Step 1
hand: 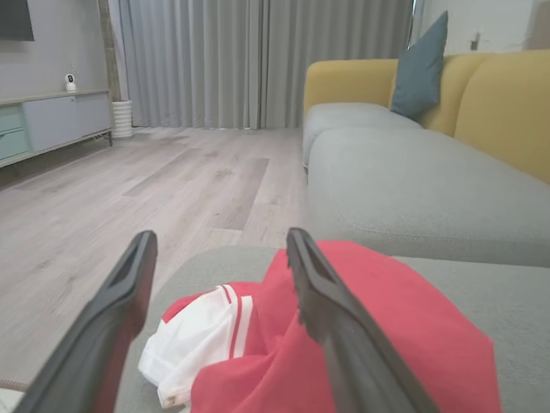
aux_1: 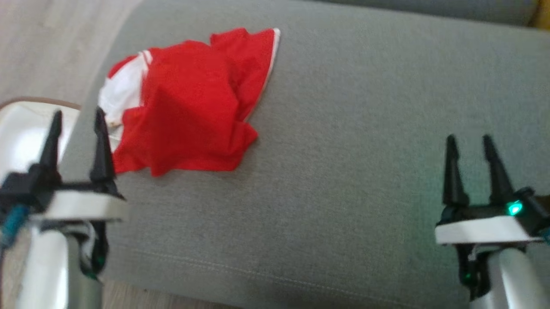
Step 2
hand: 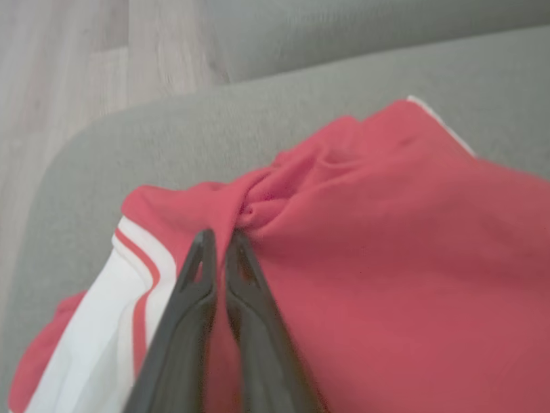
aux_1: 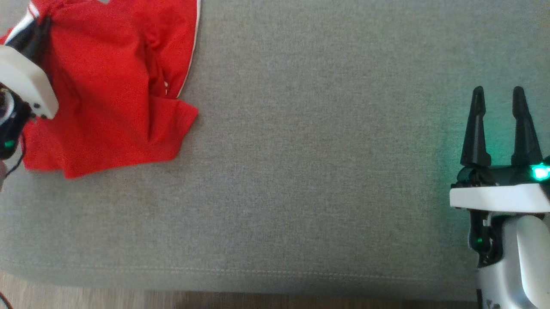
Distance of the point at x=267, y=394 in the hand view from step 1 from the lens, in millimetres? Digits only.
185

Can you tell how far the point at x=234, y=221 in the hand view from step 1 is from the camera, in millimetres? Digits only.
1433

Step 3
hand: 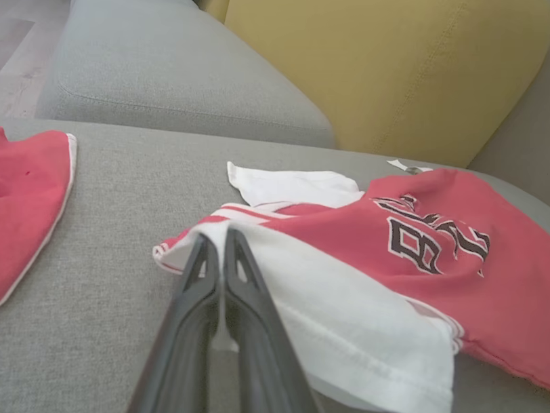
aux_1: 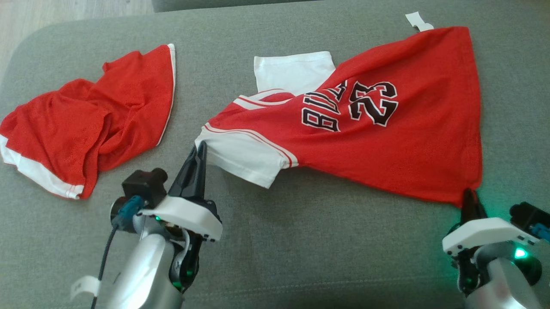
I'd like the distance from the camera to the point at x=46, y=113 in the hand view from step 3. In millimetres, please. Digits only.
477

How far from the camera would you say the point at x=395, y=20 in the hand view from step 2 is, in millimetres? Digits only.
424

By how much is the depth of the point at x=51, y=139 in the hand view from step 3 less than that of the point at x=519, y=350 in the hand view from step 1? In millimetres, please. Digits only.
69

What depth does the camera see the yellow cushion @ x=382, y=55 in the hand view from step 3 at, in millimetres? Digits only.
676

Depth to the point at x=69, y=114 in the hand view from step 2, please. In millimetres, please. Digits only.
807

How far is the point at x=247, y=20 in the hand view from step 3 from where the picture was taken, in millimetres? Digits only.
1222

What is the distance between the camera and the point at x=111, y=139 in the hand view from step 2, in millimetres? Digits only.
273

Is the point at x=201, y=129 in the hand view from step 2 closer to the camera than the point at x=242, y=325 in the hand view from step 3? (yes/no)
no

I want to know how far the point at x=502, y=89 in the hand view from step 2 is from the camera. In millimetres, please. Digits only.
263

